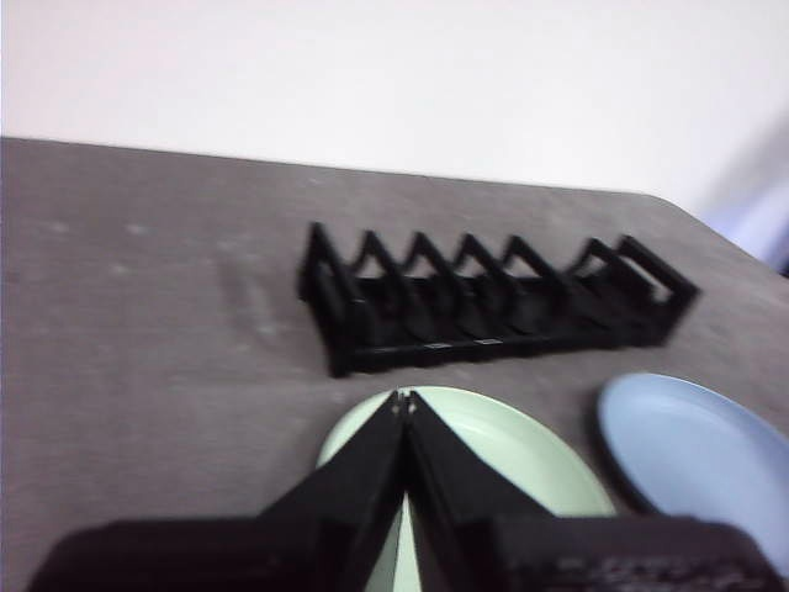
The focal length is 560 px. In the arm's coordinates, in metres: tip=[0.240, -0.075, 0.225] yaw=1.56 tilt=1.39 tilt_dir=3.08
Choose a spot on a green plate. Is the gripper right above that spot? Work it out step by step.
Green plate: at (513, 443)
Spot straight below the gripper: below the image
Error right in the image ≈ 0.140 m
Error up in the image ≈ 0.206 m
Image right, in the arm's axes = (cos(yaw), sin(yaw)) = (cos(1.56), sin(1.56)) = (0.011, 1.000)
Image up, in the arm's axes = (-sin(yaw), cos(yaw)) = (-1.000, 0.011)
Move = error right × image right + error up × image up = 0.140 × (0.011, 1.000) + 0.206 × (-1.000, 0.011) = (-0.204, 0.142) m
New position = tip + move = (0.240, -0.075) + (-0.204, 0.142) = (0.036, 0.067) m
Distance to move = √((-0.204)² + 0.142²) = 0.249 m
Lined up (within 0.02 m)? 0.249 ≥ 0.02, so no
